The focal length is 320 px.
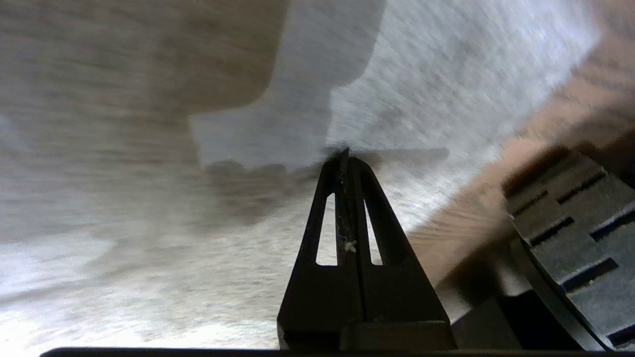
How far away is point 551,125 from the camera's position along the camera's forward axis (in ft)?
0.605

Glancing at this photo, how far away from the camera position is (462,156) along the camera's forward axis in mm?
174

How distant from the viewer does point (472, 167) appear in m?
0.189

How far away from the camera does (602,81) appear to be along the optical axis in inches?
6.64

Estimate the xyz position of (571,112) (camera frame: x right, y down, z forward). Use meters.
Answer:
(0.148, -0.041, 0.182)

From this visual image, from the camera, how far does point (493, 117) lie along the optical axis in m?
0.158

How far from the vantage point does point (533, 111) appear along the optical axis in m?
0.166

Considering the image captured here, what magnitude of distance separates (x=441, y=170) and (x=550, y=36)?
77 millimetres

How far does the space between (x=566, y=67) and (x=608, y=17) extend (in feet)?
0.073

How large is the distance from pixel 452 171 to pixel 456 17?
9.7cm

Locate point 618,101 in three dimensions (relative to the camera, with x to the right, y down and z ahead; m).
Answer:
(0.184, -0.050, 0.191)

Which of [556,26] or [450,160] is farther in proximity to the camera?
[450,160]

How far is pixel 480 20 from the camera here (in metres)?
0.109

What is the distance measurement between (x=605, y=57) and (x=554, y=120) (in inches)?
1.46

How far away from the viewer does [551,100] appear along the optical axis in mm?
166

